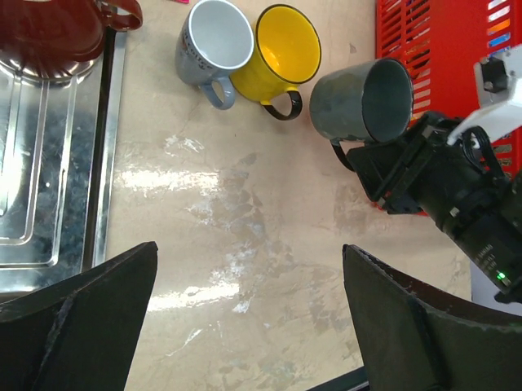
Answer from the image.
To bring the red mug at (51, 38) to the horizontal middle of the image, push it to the right.
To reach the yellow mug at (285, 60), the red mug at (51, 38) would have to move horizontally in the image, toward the right.
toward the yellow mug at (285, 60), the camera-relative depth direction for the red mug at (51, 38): farther
